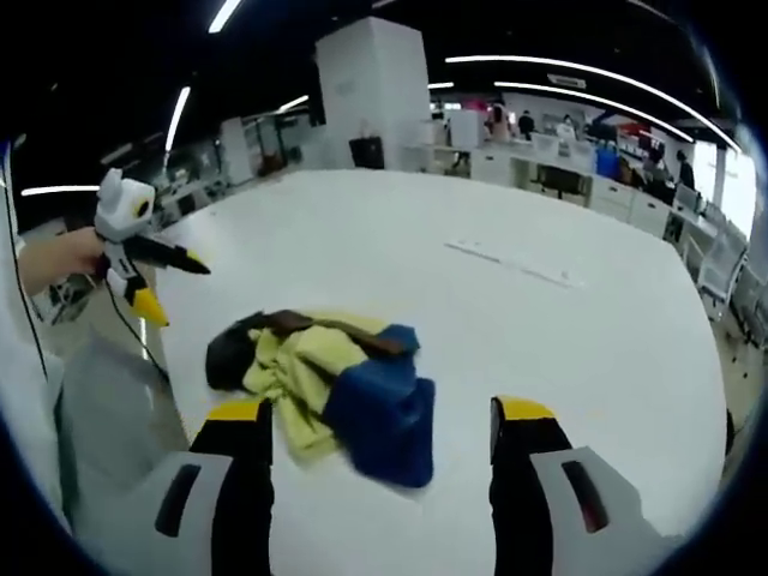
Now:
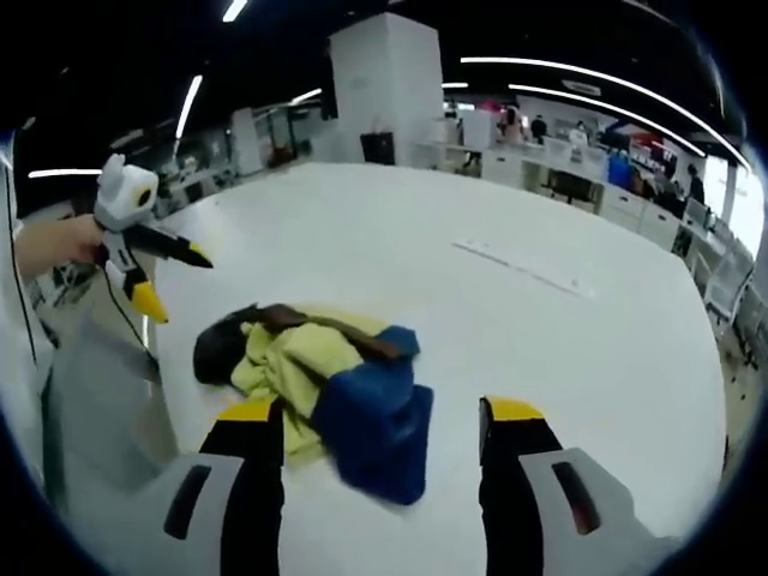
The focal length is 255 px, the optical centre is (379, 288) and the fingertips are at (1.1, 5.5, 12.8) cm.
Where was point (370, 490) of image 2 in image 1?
[381, 477]
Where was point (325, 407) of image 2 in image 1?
[336, 402]
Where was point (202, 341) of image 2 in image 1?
[212, 349]
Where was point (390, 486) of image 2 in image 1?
[400, 472]
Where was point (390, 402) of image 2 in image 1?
[395, 394]
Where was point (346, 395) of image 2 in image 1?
[355, 390]
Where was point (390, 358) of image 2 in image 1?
[392, 354]
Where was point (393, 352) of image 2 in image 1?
[394, 348]
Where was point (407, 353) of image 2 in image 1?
[408, 349]
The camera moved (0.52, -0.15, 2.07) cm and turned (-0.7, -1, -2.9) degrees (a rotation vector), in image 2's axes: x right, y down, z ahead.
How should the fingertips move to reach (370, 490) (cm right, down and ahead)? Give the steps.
Same point in image 1: (381, 477)
Lens distortion: too large to triangulate
Estimated depth ≈ 16.5 cm
Right of the camera ≈ -0.8 cm
Down from the camera ≈ 17.0 cm
From the fingertips = (right, down, depth) - fingertips = (-0.8, 17.0, 16.5) - (1.1, 5.5, 12.8) = (-1.9, 11.5, 3.7) cm
Between the fingers? no
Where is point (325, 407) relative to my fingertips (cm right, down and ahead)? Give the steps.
Same point in image 1: (336, 402)
Lens distortion: too large to triangulate
Estimated depth ≈ 18.1 cm
Right of the camera ≈ -4.2 cm
Down from the camera ≈ 9.3 cm
From the fingertips = (right, down, depth) - fingertips = (-4.2, 9.3, 18.1) - (1.1, 5.5, 12.8) = (-5.3, 3.8, 5.3) cm
Between the fingers? no
